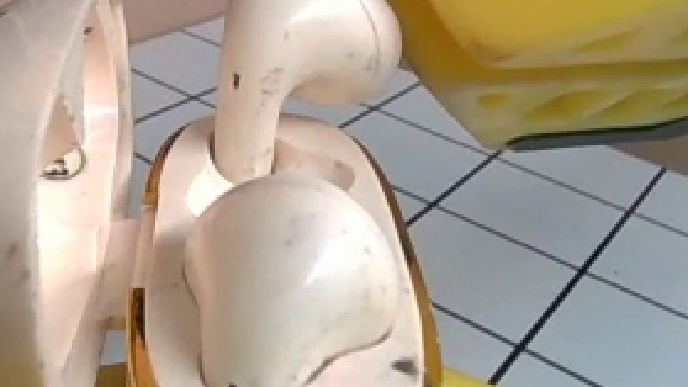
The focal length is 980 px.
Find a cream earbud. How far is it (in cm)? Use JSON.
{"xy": [289, 264], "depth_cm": 6.5}
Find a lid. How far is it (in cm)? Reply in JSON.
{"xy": [1, 203], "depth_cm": 6.6}
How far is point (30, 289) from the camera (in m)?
0.065
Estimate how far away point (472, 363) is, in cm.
48.7
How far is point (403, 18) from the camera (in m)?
0.103
